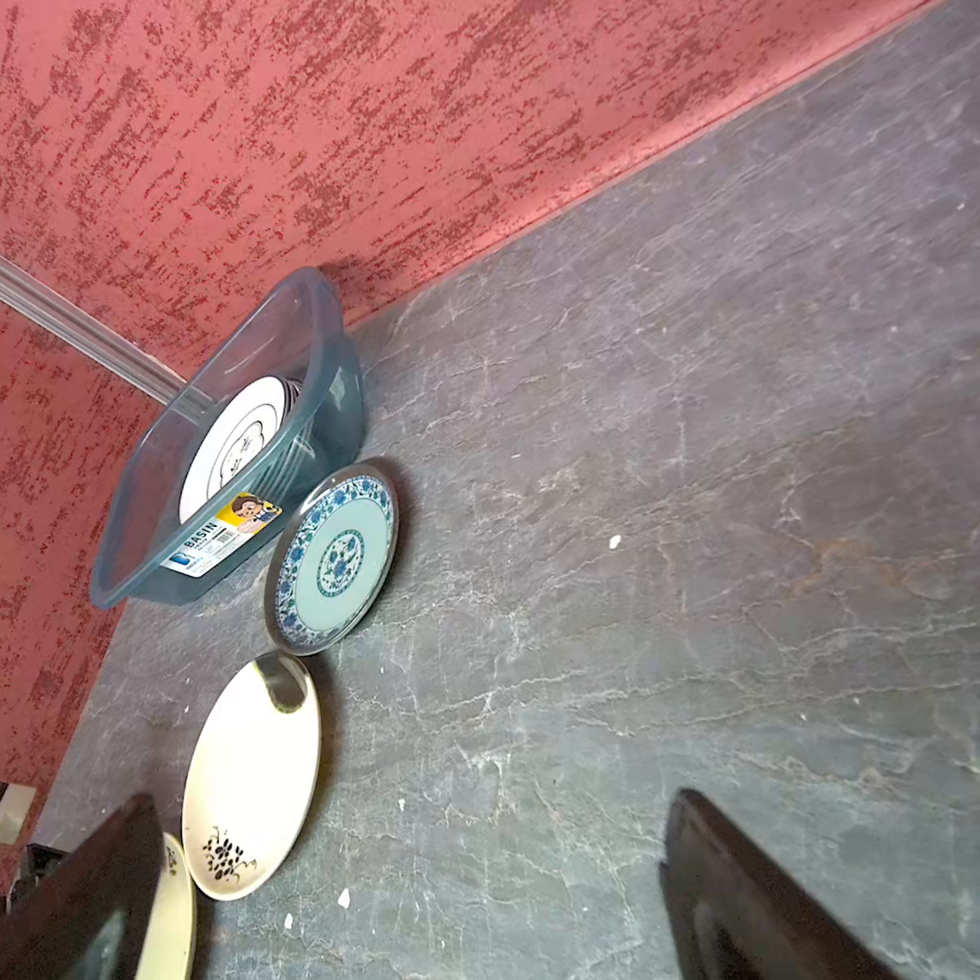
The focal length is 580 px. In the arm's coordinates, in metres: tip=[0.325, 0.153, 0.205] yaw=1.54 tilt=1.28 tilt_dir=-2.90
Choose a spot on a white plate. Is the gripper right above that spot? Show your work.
White plate: pixel (251, 781)
Spot straight below the gripper: (763, 927)
Gap right in the picture ≈ -0.307 m
Gap up in the picture ≈ 0.105 m
Picture right, in the arm's axes = (cos(yaw), sin(yaw)) = (cos(1.54), sin(1.54)) = (0.031, 1.000)
Picture up, in the arm's axes = (-sin(yaw), cos(yaw)) = (-1.000, 0.031)
Move = gap right · picture right + gap up · picture up = -0.307 · (0.031, 1.000) + 0.105 · (-1.000, 0.031) = (-0.115, -0.304) m
Goal = tip + move = (0.325, 0.153) + (-0.115, -0.304) = (0.210, -0.151) m
Length of the move = √((-0.115)² + (-0.304)²) = 0.325 m
Lined up (within 0.02 m)? 0.325 ≥ 0.02, so no
